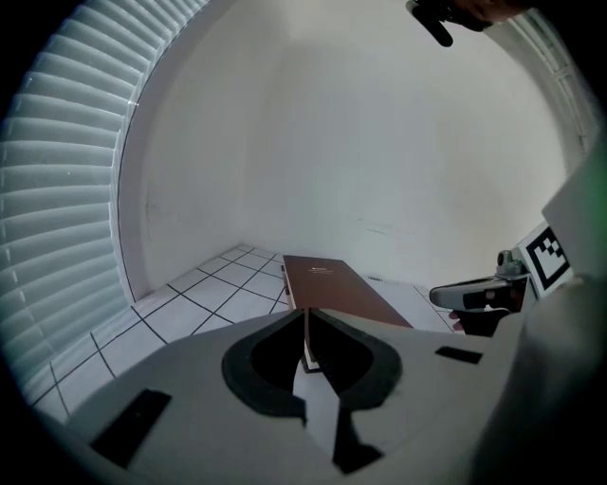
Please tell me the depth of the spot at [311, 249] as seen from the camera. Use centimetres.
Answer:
37 cm.
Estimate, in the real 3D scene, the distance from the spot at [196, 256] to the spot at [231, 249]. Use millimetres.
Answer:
112 mm.
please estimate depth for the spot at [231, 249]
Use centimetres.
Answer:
34 cm.
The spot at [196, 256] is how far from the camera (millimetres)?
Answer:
234 mm.
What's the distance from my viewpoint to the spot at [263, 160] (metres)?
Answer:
0.34 m.
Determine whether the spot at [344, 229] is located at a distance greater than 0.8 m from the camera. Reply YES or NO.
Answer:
NO.
